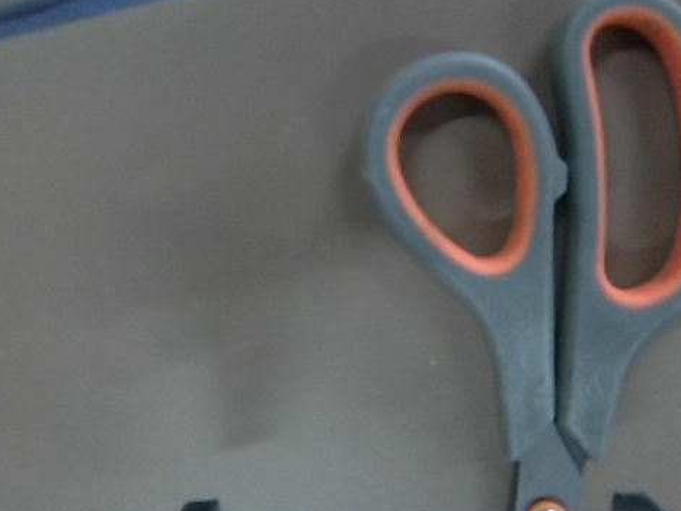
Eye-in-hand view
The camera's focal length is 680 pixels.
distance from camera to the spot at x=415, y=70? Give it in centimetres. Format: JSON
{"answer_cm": 14.5}
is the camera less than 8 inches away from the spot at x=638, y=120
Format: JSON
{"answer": true}
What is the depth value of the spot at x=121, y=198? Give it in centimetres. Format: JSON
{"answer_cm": 15.6}
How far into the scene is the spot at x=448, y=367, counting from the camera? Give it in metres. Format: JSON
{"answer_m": 0.162}
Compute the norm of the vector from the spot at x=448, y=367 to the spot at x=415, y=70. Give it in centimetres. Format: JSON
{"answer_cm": 6.9}
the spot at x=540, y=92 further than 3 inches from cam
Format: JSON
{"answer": true}
